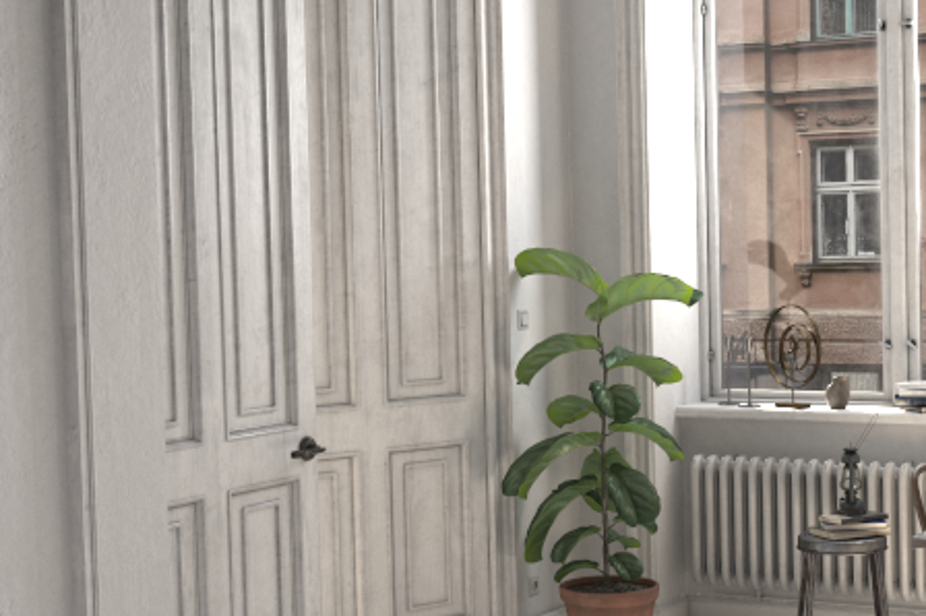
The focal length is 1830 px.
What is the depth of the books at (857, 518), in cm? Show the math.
Edges: (817, 518), (888, 517)
True span ≈ 26.9 cm
Span in the image = √((888 − 817)² + (518 − 517)²) = 71 px
Depth = focal length × true span ÷ span in the image = 1830 × 26.9 ÷ 71 = 693.3 cm
